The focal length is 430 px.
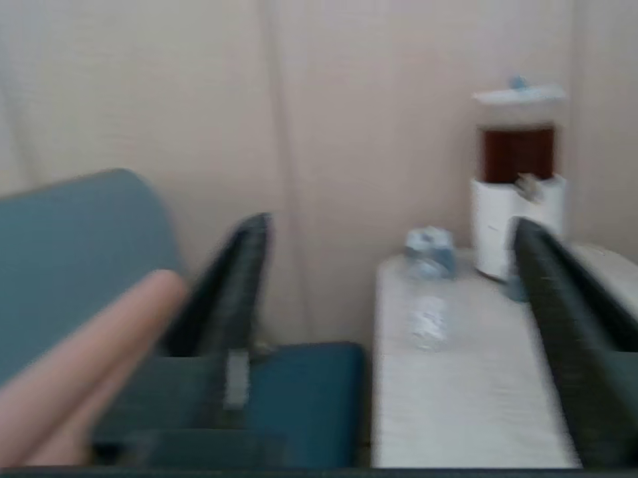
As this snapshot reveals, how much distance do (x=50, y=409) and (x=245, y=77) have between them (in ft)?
2.859

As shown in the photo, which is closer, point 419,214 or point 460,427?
point 460,427

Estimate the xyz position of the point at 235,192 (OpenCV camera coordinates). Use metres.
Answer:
(-0.246, -0.136, 1.296)

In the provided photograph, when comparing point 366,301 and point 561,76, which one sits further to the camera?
point 366,301

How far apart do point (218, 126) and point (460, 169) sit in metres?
0.688

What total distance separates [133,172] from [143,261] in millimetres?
248

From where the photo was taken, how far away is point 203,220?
1.335 metres

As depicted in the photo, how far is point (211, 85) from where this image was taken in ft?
3.902

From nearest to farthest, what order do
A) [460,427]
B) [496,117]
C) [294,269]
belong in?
[460,427], [496,117], [294,269]

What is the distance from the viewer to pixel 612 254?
1093mm

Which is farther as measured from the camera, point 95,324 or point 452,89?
point 452,89

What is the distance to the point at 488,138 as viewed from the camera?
3.194 ft

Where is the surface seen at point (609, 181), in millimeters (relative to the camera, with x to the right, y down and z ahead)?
(818, -163, 1174)

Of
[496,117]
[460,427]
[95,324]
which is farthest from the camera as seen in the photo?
[496,117]

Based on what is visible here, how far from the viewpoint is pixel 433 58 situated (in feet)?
3.686

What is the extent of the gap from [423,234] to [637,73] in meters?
0.691

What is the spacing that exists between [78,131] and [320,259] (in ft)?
2.505

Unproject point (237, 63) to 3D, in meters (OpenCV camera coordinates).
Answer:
(-0.215, -0.463, 1.166)

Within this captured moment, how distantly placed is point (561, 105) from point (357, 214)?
62.9 centimetres

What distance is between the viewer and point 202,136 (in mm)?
1240

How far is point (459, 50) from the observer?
1.109m

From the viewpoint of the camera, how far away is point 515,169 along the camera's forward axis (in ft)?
3.128

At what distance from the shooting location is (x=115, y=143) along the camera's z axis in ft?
4.110
